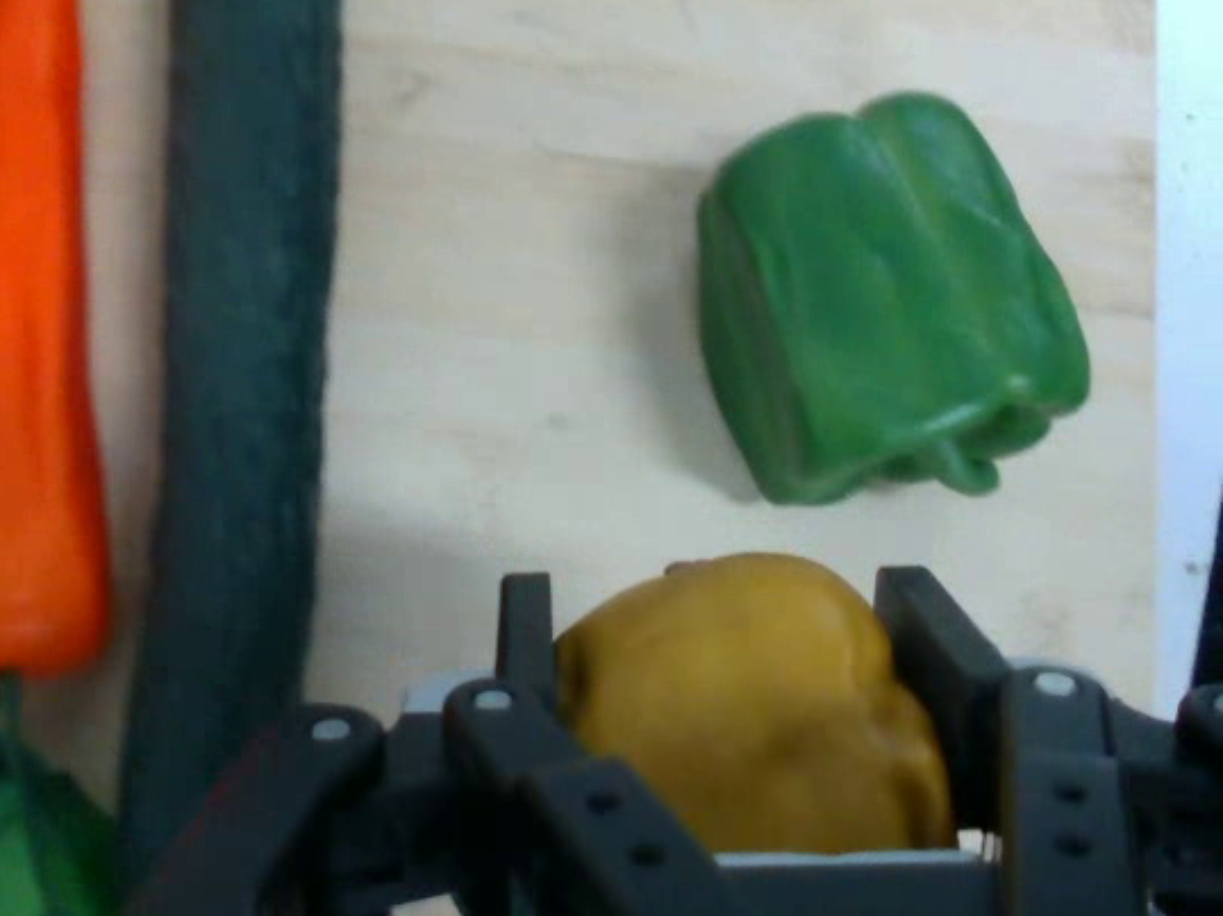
The depth of the green bell pepper at column 885, row 292 is 27.7 centimetres.
Of the yellow-brown potato at column 744, row 694 and the dark green cucumber at column 242, row 371, the more remote from the camera is the dark green cucumber.
To grasp the green bell pepper at column 885, row 292, the gripper must open about 7.6 centimetres.
